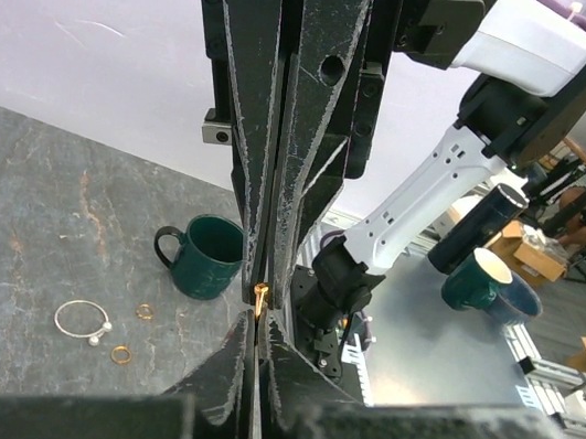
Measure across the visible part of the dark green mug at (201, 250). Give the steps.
Real size: about 10.7 cm
Endpoints: (192, 220), (216, 296)
Size in pixels = sqrt((216 - 192)^2 + (296 - 220)^2) = 80 px
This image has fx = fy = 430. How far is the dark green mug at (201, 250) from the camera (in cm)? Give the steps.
Distance from the camera = focal length * real size / size in pixels = 430 * 10.7 / 80 = 57.5 cm
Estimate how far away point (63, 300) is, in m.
0.504
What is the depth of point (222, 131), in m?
0.202
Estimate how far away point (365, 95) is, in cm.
17.3
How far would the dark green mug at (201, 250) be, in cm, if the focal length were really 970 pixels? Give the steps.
Distance from the camera = focal length * real size / size in pixels = 970 * 10.7 / 80 = 129.7 cm
